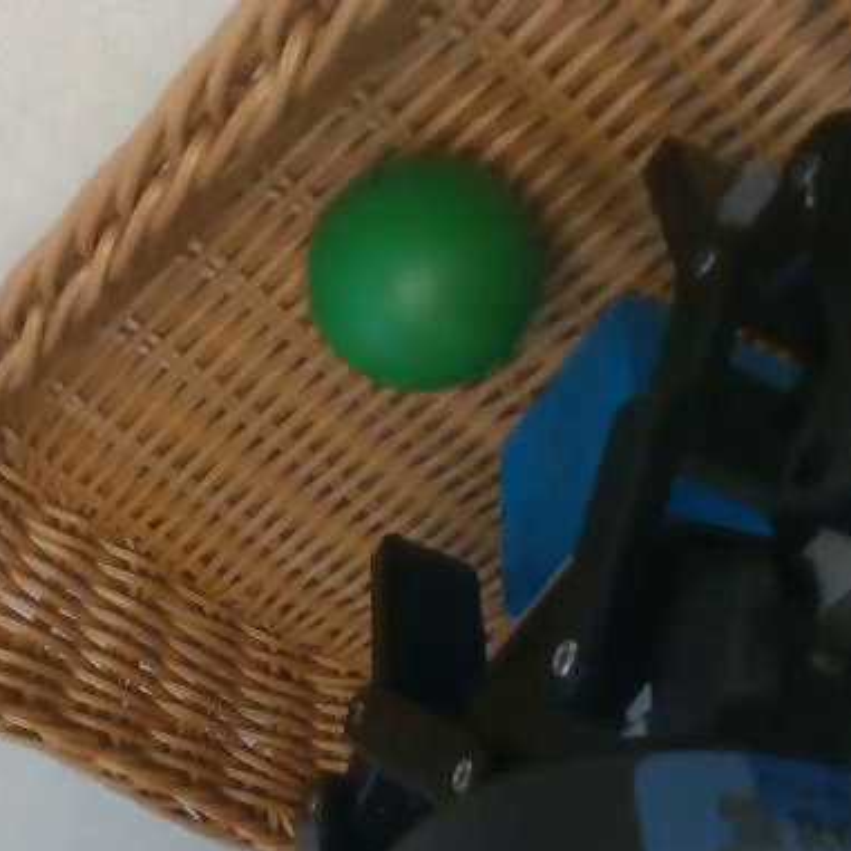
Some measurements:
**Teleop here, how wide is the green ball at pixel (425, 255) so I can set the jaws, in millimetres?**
44 millimetres.

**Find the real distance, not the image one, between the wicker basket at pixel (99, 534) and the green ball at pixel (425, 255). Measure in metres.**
0.142 metres.

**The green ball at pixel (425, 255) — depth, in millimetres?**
242 millimetres.

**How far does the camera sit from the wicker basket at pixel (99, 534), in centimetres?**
34.8 centimetres.

